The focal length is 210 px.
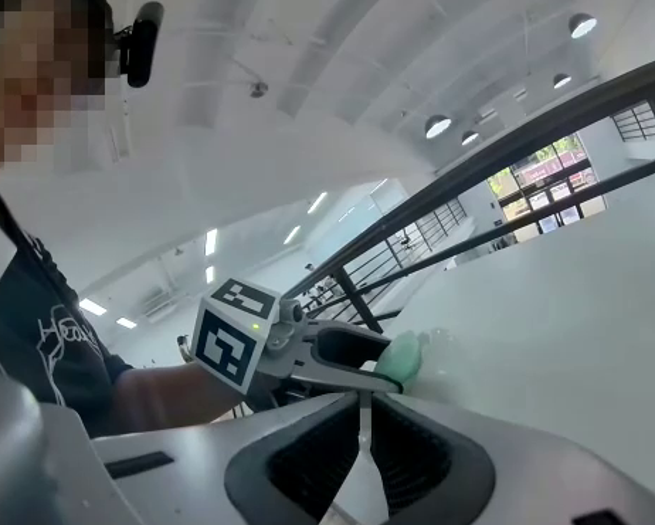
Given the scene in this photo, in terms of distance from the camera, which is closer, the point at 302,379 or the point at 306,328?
the point at 302,379

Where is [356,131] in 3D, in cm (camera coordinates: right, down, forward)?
(60.3, -317.9, 483.9)

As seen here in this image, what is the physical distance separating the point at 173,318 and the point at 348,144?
7409 millimetres

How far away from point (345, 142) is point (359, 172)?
2.424 ft

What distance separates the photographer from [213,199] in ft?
9.89

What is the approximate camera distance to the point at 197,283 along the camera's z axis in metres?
6.79

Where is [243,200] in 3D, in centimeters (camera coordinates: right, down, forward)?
(-130.3, -95.6, 328.0)

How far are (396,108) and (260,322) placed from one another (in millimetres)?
6265

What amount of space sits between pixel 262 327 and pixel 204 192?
343.2 cm

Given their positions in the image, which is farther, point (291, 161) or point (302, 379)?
point (291, 161)

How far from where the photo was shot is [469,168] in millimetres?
560

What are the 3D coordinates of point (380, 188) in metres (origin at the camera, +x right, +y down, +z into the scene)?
(1.541, -2.275, 6.245)

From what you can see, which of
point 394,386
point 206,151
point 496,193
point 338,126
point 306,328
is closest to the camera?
point 394,386

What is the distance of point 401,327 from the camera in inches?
16.95

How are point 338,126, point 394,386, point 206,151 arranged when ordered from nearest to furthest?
point 394,386, point 206,151, point 338,126

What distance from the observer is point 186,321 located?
658.0 centimetres

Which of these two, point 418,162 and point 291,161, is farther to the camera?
point 418,162

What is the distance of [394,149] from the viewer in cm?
559.8

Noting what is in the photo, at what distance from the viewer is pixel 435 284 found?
548 millimetres

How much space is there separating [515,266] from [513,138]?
391 millimetres

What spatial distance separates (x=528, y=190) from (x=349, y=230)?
6.21 meters

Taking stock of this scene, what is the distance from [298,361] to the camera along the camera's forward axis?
183mm

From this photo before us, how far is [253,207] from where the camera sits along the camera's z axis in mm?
3376
